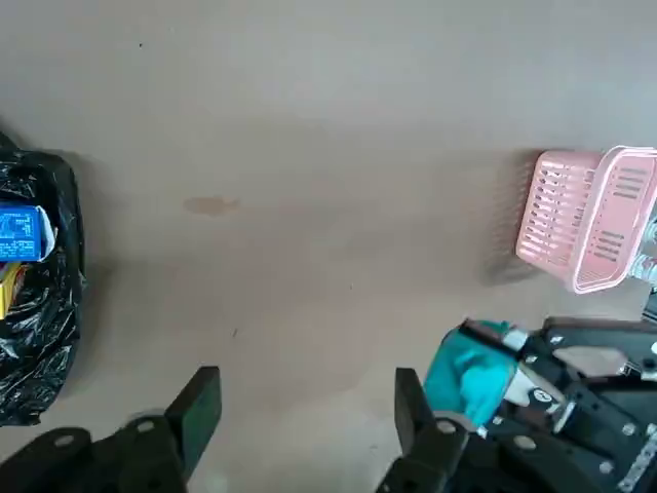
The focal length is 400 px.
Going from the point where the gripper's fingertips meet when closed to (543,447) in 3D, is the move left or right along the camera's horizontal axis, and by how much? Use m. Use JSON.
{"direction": "right", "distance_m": 0.059}

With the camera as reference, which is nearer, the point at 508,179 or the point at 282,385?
the point at 282,385

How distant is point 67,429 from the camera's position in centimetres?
10.1

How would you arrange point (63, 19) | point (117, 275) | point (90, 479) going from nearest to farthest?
point (90, 479) → point (63, 19) → point (117, 275)

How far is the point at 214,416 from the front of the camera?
0.450ft

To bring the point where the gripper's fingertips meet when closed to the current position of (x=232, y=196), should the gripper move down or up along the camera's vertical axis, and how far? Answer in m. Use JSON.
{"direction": "up", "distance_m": 0.125}

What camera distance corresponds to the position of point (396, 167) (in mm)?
641

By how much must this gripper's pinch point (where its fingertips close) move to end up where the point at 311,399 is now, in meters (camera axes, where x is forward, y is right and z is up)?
(0.570, -0.026, -0.218)

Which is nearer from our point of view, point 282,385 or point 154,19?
point 154,19

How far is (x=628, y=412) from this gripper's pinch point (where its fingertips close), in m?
0.188

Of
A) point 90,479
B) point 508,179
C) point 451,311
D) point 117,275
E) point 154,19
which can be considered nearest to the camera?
point 90,479

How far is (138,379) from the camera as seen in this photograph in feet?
1.839

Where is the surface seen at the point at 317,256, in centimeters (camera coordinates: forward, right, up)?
(62.8, -2.0, -0.6)

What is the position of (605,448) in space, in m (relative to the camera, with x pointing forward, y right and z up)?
(0.223, 0.155, -0.111)

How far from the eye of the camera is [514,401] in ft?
0.749

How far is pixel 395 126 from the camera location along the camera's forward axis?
61.4cm

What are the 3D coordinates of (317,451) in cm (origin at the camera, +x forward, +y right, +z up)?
(78.1, -2.5, -39.2)

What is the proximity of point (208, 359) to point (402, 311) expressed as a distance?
1.188 ft

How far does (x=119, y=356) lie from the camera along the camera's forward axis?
0.537 meters

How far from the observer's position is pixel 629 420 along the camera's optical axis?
22.0cm

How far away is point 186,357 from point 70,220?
262 mm

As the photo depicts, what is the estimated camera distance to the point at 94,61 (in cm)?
41.8

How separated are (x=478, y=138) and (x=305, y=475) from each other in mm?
720

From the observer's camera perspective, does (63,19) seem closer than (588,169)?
Yes

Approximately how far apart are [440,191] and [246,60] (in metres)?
0.389

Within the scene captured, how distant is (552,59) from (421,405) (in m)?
0.814

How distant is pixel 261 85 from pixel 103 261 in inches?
11.57
